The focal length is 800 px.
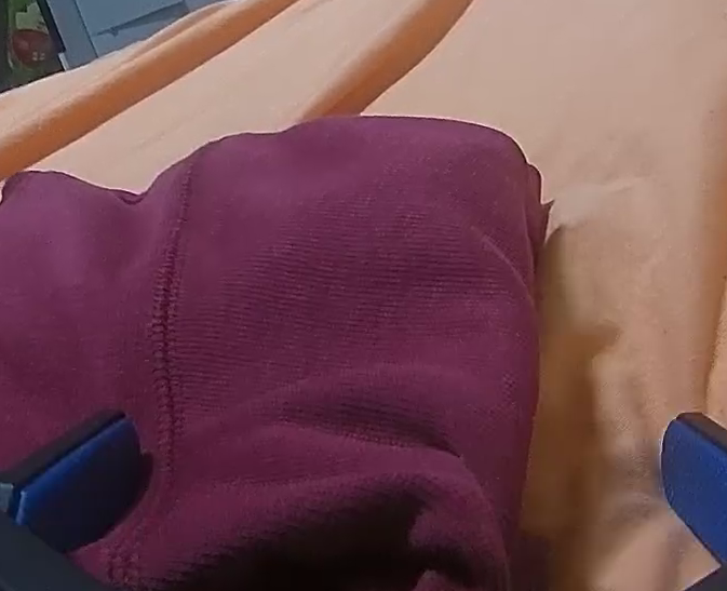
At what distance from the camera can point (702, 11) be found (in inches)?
10.88

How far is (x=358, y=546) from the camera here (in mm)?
108

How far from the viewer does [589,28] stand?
1.025 ft

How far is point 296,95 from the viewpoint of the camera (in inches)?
15.50

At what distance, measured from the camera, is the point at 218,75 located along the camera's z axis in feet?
1.651

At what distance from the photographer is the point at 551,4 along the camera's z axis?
0.366 metres
